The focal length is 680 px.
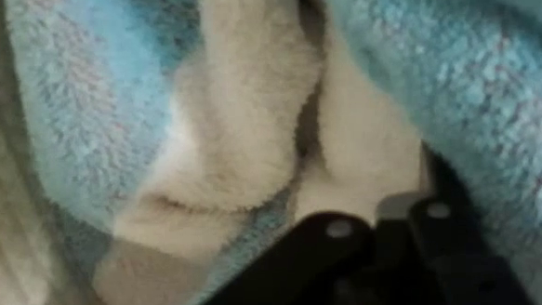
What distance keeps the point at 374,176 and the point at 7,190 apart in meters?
0.109

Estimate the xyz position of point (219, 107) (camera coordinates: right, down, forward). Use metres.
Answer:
(-0.012, -0.011, 0.168)

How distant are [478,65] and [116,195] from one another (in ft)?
0.319

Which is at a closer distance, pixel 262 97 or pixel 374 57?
pixel 374 57

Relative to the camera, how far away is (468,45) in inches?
4.90

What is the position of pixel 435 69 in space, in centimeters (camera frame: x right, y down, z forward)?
(3.1, -1.6, 12.7)

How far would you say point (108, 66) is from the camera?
0.161m

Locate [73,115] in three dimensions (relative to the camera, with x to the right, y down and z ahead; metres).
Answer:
(-0.044, -0.009, 0.165)

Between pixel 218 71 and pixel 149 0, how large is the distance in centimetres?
2.2

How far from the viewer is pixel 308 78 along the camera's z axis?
162mm

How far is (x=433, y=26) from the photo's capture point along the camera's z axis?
126 millimetres

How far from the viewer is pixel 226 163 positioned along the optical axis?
0.174 m

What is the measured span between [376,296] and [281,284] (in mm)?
21

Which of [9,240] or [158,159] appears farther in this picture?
[9,240]

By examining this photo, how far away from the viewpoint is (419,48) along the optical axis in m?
0.127

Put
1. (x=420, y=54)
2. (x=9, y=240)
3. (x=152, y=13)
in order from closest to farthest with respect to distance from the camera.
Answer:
1. (x=420, y=54)
2. (x=152, y=13)
3. (x=9, y=240)

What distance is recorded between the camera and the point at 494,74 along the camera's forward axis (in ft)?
0.405

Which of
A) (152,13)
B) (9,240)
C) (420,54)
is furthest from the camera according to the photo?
(9,240)

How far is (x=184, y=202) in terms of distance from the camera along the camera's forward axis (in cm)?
18.3

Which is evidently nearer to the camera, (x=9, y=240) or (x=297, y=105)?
(x=297, y=105)

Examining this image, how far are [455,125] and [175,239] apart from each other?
9.0 centimetres

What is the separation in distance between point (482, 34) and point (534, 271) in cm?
5.0

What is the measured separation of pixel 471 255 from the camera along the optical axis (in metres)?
0.103
